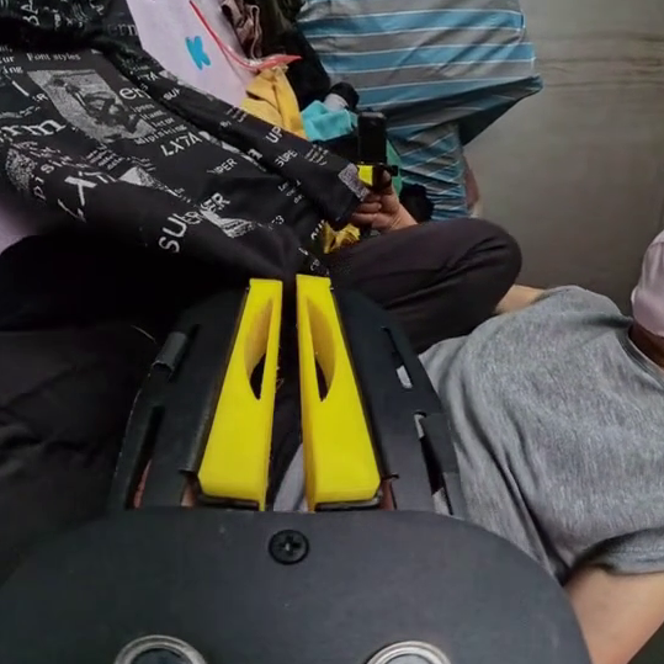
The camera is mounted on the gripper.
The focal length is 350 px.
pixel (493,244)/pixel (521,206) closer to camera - pixel (493,244)
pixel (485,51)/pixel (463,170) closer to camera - pixel (485,51)
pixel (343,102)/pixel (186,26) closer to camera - pixel (186,26)
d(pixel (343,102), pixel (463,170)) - 35.9 inches
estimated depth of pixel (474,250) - 18.4 inches
